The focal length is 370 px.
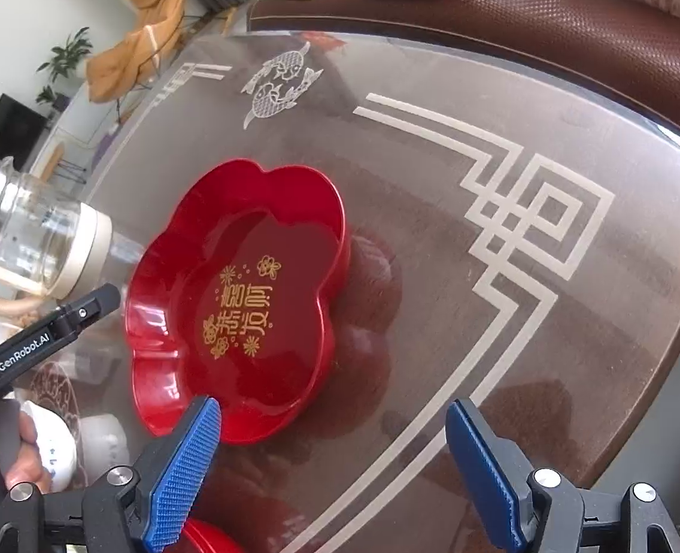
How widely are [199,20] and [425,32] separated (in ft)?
7.823

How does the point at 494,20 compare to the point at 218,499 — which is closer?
the point at 218,499

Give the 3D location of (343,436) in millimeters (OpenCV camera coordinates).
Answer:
(2, 81, 177)

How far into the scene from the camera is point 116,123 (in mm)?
1944

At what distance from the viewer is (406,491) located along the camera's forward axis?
0.152 m

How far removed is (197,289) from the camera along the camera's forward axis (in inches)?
10.09

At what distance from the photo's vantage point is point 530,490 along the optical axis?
0.068 meters

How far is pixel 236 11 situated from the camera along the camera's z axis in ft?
5.694

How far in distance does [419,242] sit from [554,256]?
72 mm

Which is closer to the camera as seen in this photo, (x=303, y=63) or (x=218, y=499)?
(x=218, y=499)

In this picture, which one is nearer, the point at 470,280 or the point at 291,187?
the point at 470,280

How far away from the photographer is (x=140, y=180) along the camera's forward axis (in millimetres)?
401

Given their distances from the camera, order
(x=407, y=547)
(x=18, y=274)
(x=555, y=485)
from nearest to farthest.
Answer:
1. (x=555, y=485)
2. (x=407, y=547)
3. (x=18, y=274)

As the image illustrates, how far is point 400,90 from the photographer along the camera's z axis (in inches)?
9.46

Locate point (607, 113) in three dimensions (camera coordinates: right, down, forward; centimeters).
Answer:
(15.9, -10.0, 16.2)

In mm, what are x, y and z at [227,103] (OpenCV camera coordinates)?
(-118, -188, 355)

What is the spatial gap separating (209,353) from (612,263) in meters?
0.240

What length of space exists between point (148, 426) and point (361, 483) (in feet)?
0.431

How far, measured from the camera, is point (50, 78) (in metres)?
1.731

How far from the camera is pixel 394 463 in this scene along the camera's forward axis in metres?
0.160

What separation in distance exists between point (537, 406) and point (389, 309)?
89 millimetres

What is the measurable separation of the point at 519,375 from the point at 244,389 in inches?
6.01

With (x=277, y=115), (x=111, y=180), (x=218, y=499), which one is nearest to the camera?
(x=218, y=499)
